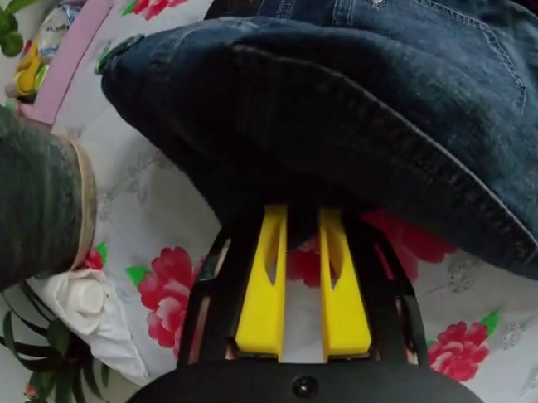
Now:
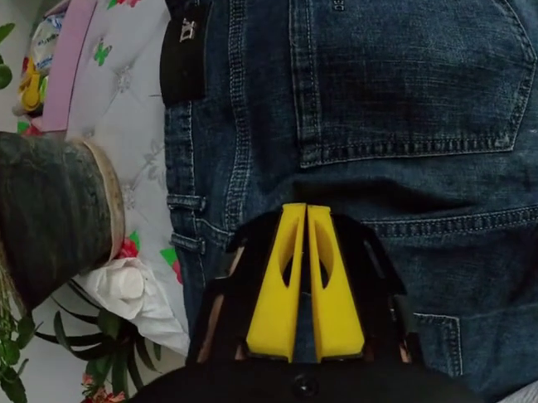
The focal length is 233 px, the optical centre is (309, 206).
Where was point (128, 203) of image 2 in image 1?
[101, 213]
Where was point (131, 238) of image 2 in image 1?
[98, 250]
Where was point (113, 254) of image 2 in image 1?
[76, 264]
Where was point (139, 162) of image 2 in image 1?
[122, 174]
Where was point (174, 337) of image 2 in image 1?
[127, 362]
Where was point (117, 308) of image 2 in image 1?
[72, 321]
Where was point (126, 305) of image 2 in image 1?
[82, 319]
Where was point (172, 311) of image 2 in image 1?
[129, 333]
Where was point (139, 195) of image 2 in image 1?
[115, 206]
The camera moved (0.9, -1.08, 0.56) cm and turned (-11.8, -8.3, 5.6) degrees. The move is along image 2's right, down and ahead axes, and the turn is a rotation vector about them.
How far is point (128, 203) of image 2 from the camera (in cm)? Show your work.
In image 1: (101, 213)
Lens distortion: too large to triangulate
Depth by eye ≈ 20.4 cm
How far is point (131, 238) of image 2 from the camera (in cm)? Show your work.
In image 1: (98, 250)
Lens distortion: too large to triangulate
Depth by eye ≈ 21.4 cm
